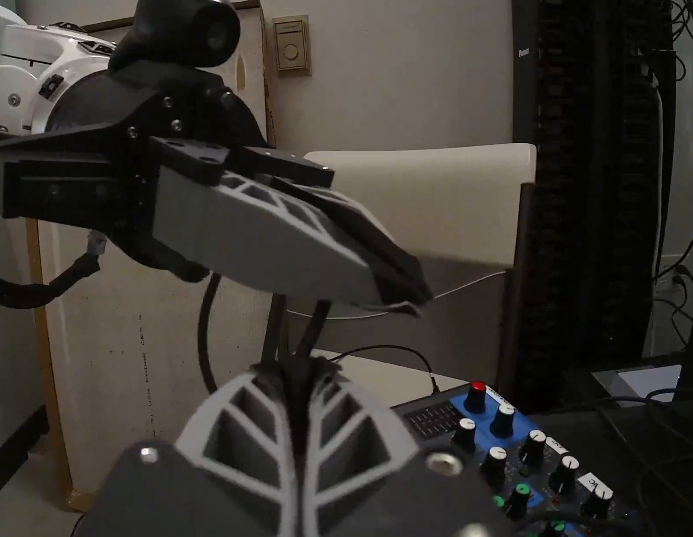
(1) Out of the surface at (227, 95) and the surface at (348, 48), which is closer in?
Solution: Of the surface at (227, 95) and the surface at (348, 48), the one in front from the camera's view is the surface at (227, 95).
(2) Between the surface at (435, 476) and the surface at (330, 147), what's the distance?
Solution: The Euclidean distance from the surface at (435, 476) to the surface at (330, 147) measures 40.7 in.
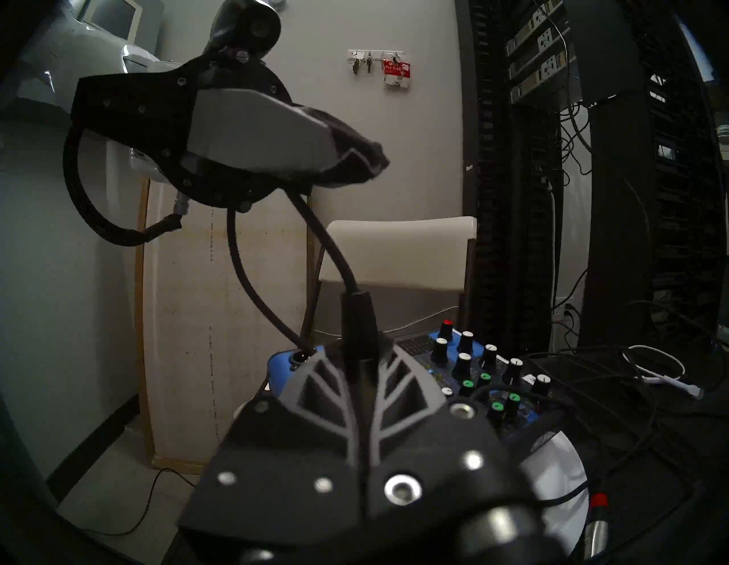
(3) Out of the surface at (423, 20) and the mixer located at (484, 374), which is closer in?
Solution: Of the surface at (423, 20) and the mixer located at (484, 374), the one in front from the camera's view is the mixer located at (484, 374).
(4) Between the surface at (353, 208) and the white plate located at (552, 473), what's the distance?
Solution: The Euclidean distance from the surface at (353, 208) to the white plate located at (552, 473) measures 39.9 in.
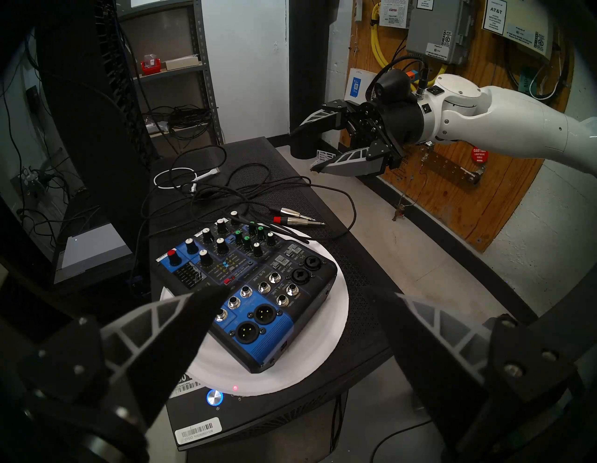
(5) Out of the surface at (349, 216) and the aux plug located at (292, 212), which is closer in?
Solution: Of the surface at (349, 216) and the aux plug located at (292, 212), the one in front from the camera's view is the aux plug located at (292, 212).
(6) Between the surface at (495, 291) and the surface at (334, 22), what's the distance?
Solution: The Euclidean distance from the surface at (495, 291) to the surface at (334, 22) measures 71.7 in.
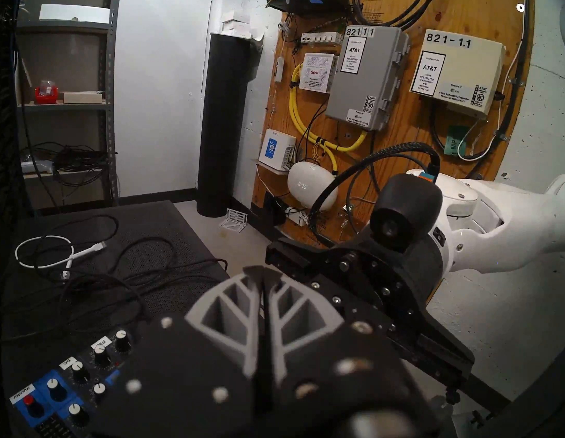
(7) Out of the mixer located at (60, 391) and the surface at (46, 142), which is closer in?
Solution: Of the mixer located at (60, 391) and the surface at (46, 142), the one in front from the camera's view is the mixer located at (60, 391).
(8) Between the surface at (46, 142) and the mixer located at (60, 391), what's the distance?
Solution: The Euclidean distance from the surface at (46, 142) to the mixer located at (60, 391) measures 62.5 in.
